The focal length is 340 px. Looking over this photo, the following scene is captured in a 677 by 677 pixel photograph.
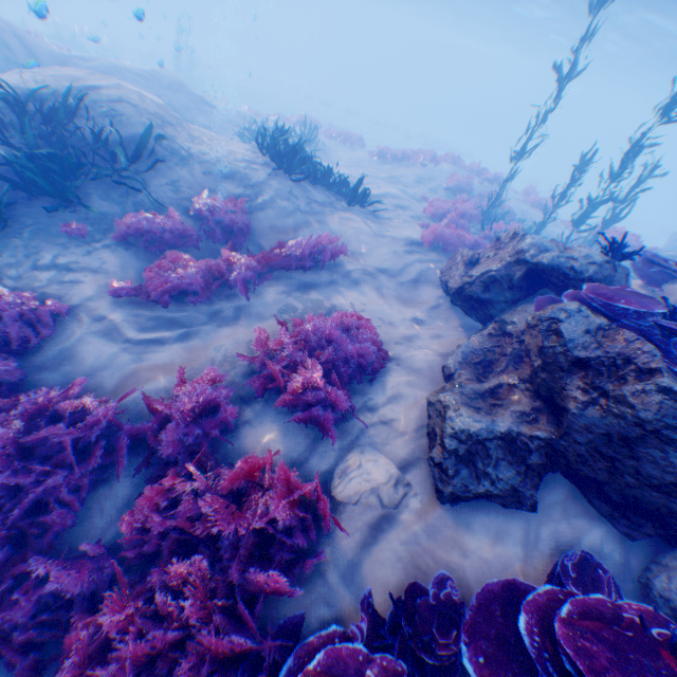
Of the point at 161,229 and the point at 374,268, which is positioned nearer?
the point at 161,229

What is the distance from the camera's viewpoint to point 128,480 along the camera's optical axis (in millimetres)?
4156

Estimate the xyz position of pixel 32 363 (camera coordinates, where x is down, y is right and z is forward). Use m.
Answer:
(0.34, -4.13, 4.57)

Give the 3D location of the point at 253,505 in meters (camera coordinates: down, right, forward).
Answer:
(1.79, -0.91, 3.63)

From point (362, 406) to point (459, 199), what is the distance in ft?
36.7

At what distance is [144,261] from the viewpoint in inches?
244

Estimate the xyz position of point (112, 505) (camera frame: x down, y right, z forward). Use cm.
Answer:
(197, -268, 401)

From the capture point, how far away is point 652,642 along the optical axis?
2311mm

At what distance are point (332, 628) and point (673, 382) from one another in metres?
3.79

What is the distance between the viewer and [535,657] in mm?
2412

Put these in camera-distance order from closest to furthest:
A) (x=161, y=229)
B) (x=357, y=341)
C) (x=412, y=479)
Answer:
(x=412, y=479) < (x=357, y=341) < (x=161, y=229)

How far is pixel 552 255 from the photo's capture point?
17.0ft

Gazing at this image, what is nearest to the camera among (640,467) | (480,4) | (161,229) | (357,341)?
(640,467)

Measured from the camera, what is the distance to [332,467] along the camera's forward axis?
421cm

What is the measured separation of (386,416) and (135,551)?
3195 millimetres

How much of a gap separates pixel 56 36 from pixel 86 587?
40.2 meters

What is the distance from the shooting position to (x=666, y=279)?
647cm

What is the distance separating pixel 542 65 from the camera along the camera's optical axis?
52656 mm

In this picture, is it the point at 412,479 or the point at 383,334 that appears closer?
the point at 412,479

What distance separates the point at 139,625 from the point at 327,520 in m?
1.87

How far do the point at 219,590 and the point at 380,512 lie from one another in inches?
68.0

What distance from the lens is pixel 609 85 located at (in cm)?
4909

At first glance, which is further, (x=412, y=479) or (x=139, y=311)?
(x=139, y=311)
